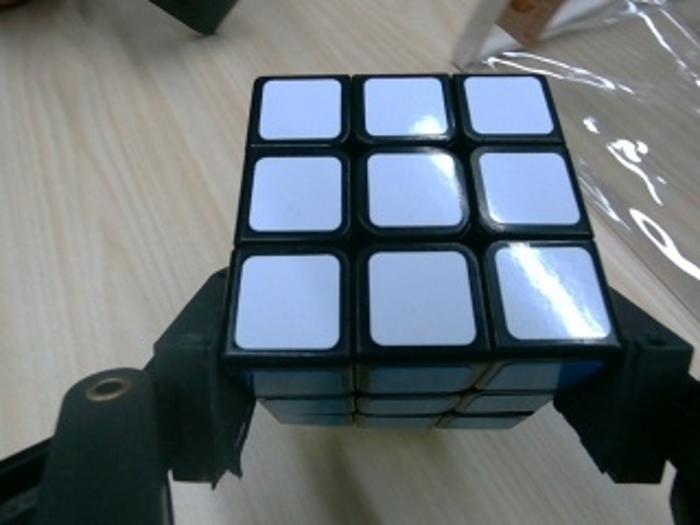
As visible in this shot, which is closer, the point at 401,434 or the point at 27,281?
the point at 401,434

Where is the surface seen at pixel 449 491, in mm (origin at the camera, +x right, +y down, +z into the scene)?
(27, 62, 128)

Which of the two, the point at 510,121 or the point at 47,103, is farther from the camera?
the point at 47,103

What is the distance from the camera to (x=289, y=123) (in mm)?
75

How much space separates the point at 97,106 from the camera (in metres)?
0.205

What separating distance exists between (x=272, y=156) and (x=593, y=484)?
0.124 metres

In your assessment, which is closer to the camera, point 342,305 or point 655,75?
point 342,305

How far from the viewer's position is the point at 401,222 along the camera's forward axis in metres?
0.067

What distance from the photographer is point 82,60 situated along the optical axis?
22.1 centimetres

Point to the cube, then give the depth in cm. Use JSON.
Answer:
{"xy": [410, 230], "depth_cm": 6.6}

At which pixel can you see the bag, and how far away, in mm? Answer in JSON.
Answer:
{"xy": [683, 143], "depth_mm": 196}

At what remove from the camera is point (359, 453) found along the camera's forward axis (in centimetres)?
13.3

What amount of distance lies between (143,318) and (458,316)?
124 millimetres

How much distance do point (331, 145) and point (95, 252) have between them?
127mm

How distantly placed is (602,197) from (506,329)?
0.147 metres

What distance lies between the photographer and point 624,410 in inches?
2.43

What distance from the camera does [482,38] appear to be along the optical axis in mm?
204

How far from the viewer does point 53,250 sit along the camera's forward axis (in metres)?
0.167

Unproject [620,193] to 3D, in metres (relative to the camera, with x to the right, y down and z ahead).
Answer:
(0.105, -0.027, 0.182)
